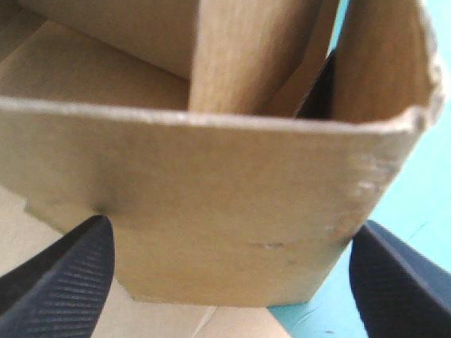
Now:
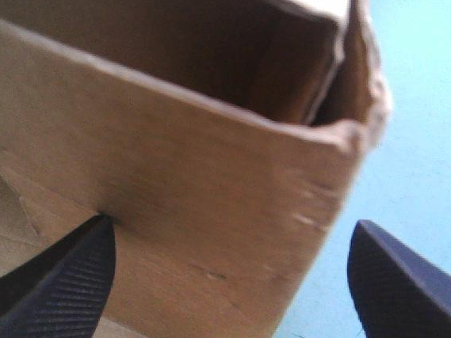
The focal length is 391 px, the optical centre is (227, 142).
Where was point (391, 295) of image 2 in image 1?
on the gripper
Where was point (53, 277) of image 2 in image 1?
on the gripper
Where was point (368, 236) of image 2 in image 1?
on the gripper
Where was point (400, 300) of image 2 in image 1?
on the gripper
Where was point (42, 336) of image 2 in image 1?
on the gripper
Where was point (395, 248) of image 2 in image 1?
on the gripper
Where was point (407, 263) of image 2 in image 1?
on the gripper
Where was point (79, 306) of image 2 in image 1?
on the gripper
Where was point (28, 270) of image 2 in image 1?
on the gripper
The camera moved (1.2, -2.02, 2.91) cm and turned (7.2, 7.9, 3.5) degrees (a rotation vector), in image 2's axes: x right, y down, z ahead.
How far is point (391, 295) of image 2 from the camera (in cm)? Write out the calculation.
Match in image 1: it moves with the camera, so can't triangulate
Depth ≈ 9.5 cm
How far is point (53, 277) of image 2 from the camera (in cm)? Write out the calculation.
Match in image 1: it moves with the camera, so can't triangulate
Depth ≈ 8.4 cm
